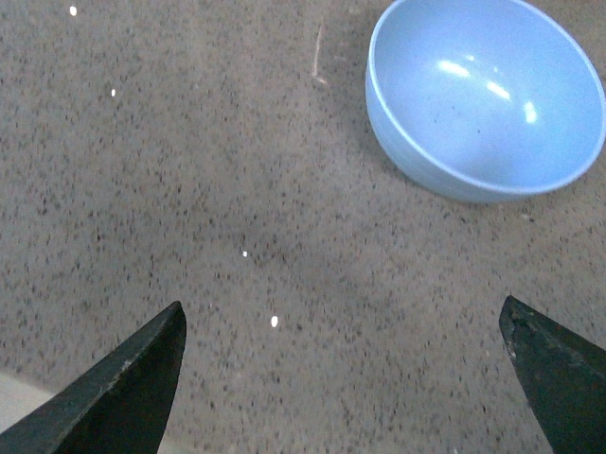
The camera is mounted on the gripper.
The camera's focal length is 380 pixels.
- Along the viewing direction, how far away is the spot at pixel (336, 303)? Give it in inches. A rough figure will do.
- The spot at pixel (336, 303) has a depth from the camera of 8 in.
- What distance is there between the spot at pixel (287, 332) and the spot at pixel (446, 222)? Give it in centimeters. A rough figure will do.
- Measured in 3D, the distance from the spot at pixel (287, 332) to the spot at pixel (446, 222) is 12 cm.
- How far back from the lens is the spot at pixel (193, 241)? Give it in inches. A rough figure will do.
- The camera is separated from the spot at pixel (193, 241) by 8 in.
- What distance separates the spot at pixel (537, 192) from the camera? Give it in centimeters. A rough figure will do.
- Seen from the camera, the spot at pixel (537, 192) lies at a depth of 18 cm.
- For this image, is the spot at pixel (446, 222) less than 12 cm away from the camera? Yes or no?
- no
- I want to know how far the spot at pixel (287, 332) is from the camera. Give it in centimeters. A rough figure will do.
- The camera sees the spot at pixel (287, 332) at a depth of 19 cm.
